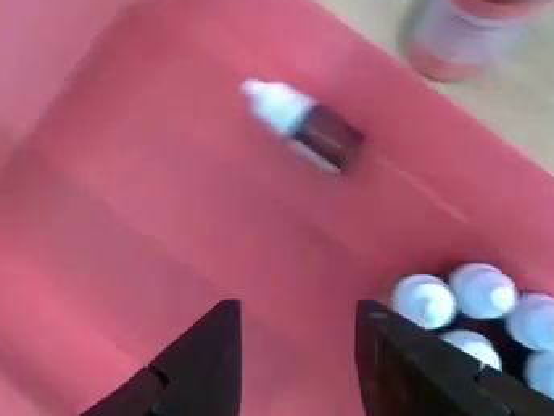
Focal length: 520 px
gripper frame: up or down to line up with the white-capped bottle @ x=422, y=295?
down

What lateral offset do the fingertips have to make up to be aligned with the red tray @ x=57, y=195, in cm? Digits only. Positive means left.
9.3

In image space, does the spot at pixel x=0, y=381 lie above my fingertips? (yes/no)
No.

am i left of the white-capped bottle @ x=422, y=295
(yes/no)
Yes.

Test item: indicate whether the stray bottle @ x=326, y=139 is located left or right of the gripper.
right

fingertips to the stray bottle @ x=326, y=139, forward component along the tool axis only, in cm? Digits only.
9.5

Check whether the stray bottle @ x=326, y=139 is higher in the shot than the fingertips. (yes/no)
Yes.

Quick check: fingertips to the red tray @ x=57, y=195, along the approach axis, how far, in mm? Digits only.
113

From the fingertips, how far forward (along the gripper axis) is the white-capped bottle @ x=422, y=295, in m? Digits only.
0.051

